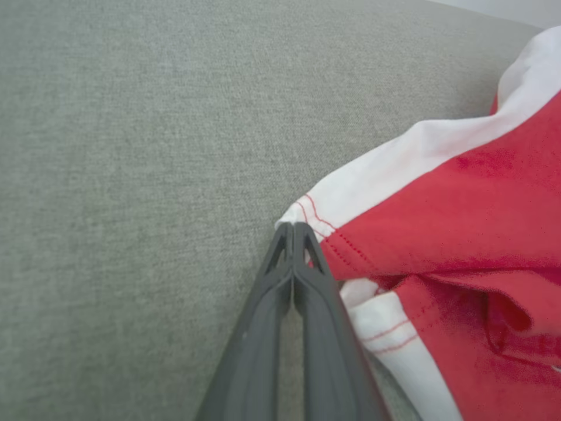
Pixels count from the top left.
Question: What's the as-the-crow-flies distance from the spot at (423, 306) to the garment at (499, 205)? Tell me briefly.
Answer: About 2.2 inches, straight-line.

Question: From the camera, how far is the garment at (499, 205)? Tell me briefly.
Answer: Maybe 4.4 inches.

Question: I want to know how far the spot at (235, 66) is from the camera. Tell me briefly.
Answer: I'd estimate 5.6 inches.

Question: How much farther than the spot at (423, 306) is the spot at (288, 155) from the camera? Tell me briefly.
Answer: Something like 1.1 inches.

Question: What is the distance between the camera and the spot at (137, 369)? Tell me briefly.
Answer: About 3.1 inches.

Question: What's the depth of the spot at (398, 120) in this frame? Tell me briefly.
Answer: Maybe 5.9 inches.

Question: how far is the spot at (457, 92) from the spot at (137, 369) in real life
Tell me briefly.
Answer: Best guess: 8.7 inches.

